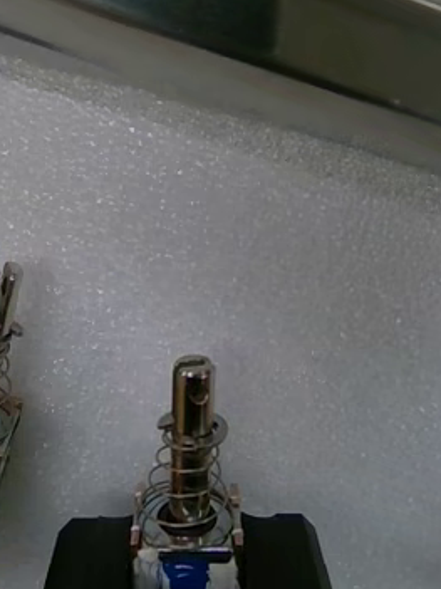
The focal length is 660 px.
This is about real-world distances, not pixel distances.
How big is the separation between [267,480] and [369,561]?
1.00 inches

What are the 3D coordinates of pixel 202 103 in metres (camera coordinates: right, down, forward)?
(-0.003, -0.028, 0.093)

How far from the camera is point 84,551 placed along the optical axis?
94mm

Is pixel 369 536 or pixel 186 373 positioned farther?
pixel 369 536

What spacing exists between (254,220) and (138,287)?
0.068 ft

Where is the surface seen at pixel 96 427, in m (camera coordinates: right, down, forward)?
(-0.020, 0.021, 0.109)

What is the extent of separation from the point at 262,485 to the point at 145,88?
0.069m

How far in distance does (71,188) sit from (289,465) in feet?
0.193

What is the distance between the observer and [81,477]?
11.2 centimetres

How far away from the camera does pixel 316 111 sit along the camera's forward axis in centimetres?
8.0

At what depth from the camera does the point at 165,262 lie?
10.1 cm

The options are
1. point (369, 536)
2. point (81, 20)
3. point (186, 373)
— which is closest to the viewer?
point (81, 20)

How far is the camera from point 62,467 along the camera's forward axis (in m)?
0.111

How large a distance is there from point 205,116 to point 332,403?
5.1 centimetres

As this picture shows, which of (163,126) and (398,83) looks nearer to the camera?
(398,83)

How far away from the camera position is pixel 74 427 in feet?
0.357

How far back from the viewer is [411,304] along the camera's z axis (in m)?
0.108

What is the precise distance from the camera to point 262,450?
0.114 metres

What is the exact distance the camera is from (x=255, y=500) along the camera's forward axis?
0.384 ft

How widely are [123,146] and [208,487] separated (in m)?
0.050

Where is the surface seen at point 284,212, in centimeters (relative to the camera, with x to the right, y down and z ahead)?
(1.0, -1.3, 10.1)

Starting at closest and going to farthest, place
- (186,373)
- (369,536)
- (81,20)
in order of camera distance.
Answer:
1. (81,20)
2. (186,373)
3. (369,536)

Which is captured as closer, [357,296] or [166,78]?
[166,78]
